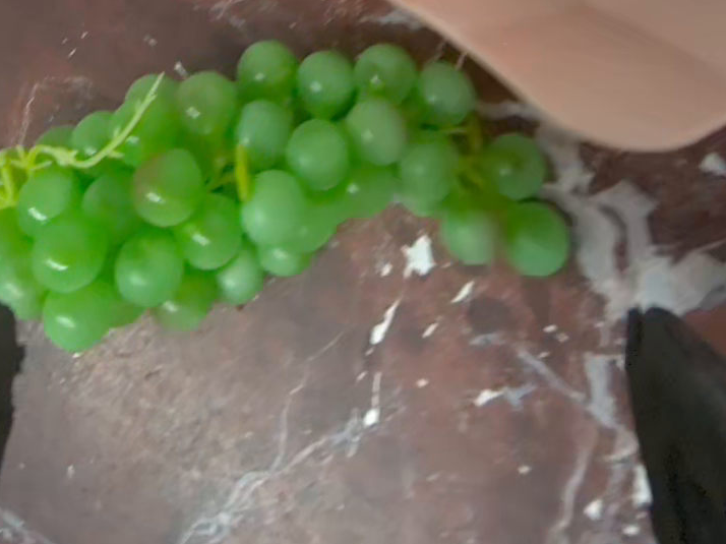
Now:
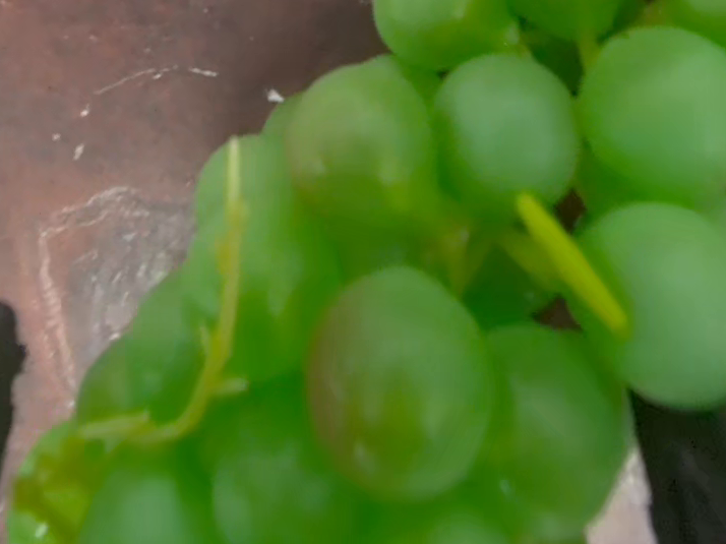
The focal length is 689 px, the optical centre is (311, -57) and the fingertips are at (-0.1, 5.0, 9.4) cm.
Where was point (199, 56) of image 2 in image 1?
[150, 32]
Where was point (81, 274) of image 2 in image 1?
[47, 114]
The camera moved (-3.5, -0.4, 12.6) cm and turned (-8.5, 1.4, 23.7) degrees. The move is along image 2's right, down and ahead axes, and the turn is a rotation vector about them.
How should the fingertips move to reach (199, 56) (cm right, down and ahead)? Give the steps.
Same point in image 1: (150, 32)
Lens distortion: small
With the camera's turn undone = (150, 32) rotated by (8.5, -1.4, -23.7) degrees = (163, -8)
Shift in y = -8 − 56 = -64 px
Pixels from centre = -8 − (-57) = 49 px
Depth = (focal length × move down − pixels from centre × move ahead) / shift = (689 × (-0.4) − 49 × 12.6) / (-64) = (-275.6 − 617.4) / (-64) = -893 / (-64) = 14.0 cm
Right of the camera ≈ -2.3 cm
Down from the camera ≈ 2.1 cm
From the fingertips = (right, down, depth) − fingertips = (-2.3, 2.1, 14.0) − (-0.1, 5.0, 9.4) = (-2.2, -2.9, 4.6) cm
Between the fingers? no
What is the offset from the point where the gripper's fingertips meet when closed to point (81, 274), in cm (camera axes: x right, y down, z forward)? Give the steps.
Same point in image 1: (47, 114)
Lens distortion: small
With the camera's turn undone = (47, 114) rotated by (8.5, -1.4, -23.7) degrees = (106, 104)
Shift in y = 104 − 274 = -170 px
Pixels from centre = 104 − (-57) = 161 px
Depth = (focal length × move down − pixels from centre × move ahead) / shift = (689 × (-0.4) − 161 × 12.6) / (-170) = (-275.6 − 2028.6) / (-170) = -2304.2 / (-170) = 13.6 cm
Right of the camera ≈ -4.5 cm
Down from the camera ≈ 6.1 cm
From the fingertips = (right, down, depth) − fingertips = (-4.5, 6.1, 13.6) − (-0.1, 5.0, 9.4) = (-4.4, 1.1, 4.2) cm
Between the fingers? no
